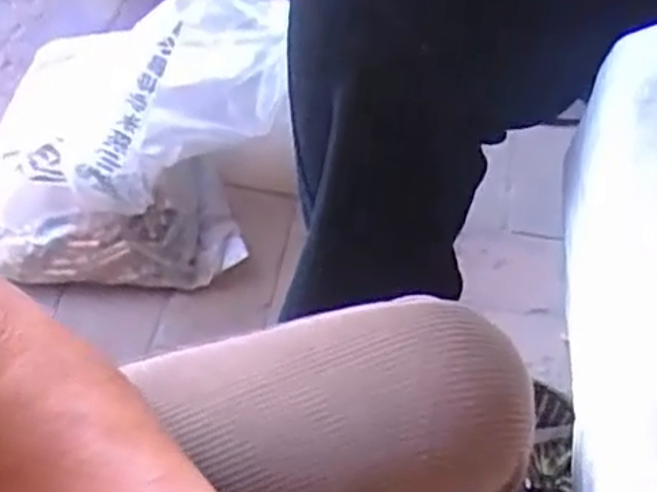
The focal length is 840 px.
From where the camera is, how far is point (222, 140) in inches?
38.65

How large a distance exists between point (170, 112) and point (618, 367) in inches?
26.15

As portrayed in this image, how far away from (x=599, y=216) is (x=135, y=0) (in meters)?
0.961

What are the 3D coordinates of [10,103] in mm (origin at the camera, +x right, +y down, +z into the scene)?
(-402, -177, 1109)

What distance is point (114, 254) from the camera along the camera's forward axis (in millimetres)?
918

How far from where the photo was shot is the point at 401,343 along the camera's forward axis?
375 millimetres

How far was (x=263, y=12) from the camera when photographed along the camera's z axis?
2.977 feet

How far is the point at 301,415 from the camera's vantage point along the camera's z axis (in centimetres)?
38.2

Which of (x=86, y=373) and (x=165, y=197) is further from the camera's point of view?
(x=165, y=197)

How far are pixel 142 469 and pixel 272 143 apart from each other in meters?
0.720

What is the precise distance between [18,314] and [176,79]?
0.660 metres

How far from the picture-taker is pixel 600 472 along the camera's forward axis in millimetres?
376

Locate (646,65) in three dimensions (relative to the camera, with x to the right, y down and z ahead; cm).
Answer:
(20.7, -11.6, 54.8)

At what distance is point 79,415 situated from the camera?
0.979ft

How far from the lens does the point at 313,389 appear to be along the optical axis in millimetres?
383

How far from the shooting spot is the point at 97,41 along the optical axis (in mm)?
1060

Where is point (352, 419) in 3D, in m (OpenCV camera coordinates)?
(0.011, 0.079, 0.379)

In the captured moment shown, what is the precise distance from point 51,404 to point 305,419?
0.404 ft

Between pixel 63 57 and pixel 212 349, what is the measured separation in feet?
2.644
